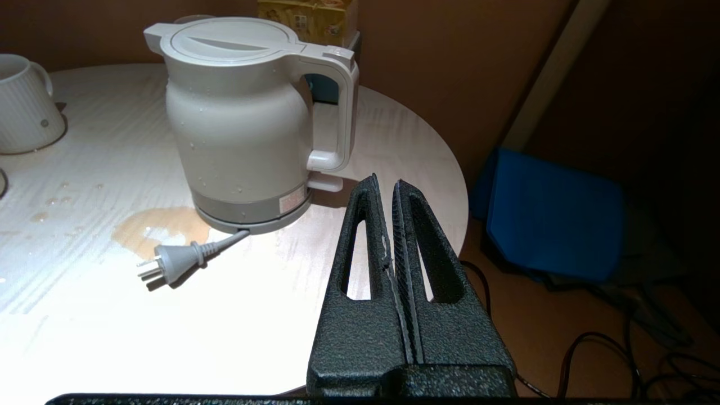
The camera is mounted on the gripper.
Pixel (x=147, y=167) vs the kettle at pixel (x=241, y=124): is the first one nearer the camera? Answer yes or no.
no
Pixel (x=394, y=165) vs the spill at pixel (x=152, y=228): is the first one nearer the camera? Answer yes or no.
no
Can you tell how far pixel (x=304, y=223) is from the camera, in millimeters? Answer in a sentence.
In this image, the depth of pixel (x=304, y=223) is roughly 416 mm.
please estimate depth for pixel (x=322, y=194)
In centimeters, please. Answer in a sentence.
From where the picture was taken, pixel (x=322, y=194) is about 45.1 cm away.
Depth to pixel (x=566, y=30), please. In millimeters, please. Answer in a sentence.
Pixel (x=566, y=30) appears at a camera distance of 634 mm.
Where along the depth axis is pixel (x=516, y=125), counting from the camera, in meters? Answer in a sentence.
Measured from the camera, pixel (x=516, y=125) is 0.788 m away.
